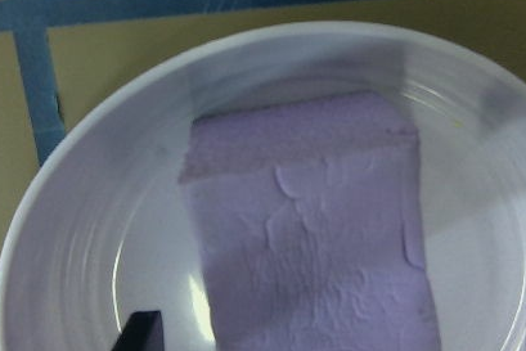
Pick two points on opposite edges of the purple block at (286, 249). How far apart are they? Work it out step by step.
Actual size ≈ 5.2 cm
Edges: (202, 265), (420, 224)
Size in pixels = √((420 - 202)² + (265 - 224)²) = 222 px
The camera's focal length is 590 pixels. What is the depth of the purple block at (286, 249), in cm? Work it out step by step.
Depth = focal length · actual size / size in pixels = 590 · 5.2 / 222 = 13.8 cm
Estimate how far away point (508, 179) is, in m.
0.202
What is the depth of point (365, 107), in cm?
17.3
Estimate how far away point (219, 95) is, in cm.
18.4
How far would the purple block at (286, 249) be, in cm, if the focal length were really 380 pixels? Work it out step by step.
Depth = focal length · actual size / size in pixels = 380 · 5.2 / 222 = 8.9 cm
